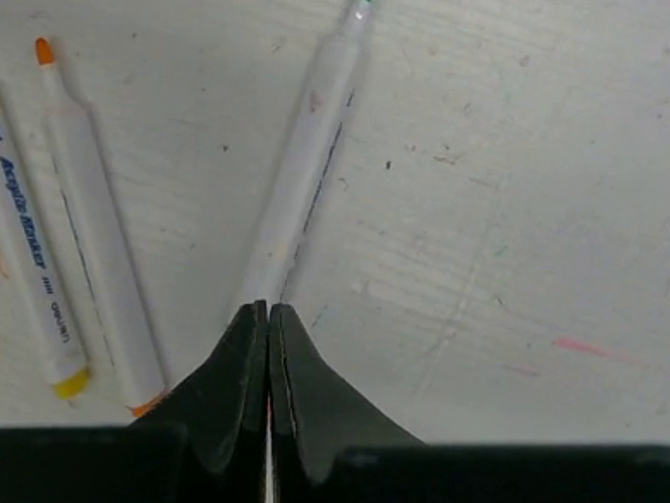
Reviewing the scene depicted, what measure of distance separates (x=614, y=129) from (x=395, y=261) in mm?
72

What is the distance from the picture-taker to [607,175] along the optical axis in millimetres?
199

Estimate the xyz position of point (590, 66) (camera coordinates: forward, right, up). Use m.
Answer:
(0.190, 0.070, 0.051)

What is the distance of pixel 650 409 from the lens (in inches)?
8.76

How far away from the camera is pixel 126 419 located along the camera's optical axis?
0.208 metres

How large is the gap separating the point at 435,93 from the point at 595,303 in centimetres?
8.0

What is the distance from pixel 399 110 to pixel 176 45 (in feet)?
0.209

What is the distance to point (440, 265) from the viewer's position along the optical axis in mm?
202

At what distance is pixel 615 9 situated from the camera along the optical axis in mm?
186

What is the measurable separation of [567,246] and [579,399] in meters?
0.050

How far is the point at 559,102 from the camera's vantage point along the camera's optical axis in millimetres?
192

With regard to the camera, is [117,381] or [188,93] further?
[117,381]

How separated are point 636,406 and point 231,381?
0.549ft

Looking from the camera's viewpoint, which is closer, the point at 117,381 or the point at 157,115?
the point at 157,115

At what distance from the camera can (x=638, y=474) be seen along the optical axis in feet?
0.116

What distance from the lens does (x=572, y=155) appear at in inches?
7.73

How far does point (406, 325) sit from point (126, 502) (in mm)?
177

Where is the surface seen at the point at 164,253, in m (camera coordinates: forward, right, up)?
(0.193, -0.050, 0.000)

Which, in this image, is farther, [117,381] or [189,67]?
[117,381]

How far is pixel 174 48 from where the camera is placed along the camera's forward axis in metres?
0.177

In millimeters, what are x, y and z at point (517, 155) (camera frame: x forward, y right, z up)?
(195, 51, 27)
